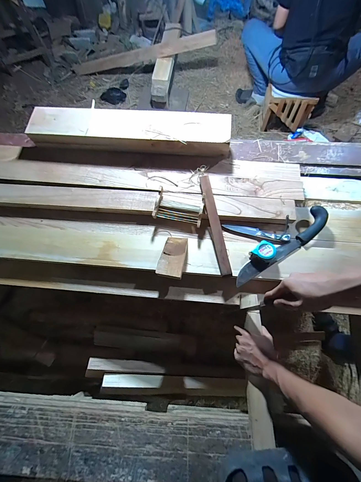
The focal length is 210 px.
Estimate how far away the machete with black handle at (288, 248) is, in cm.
61.5
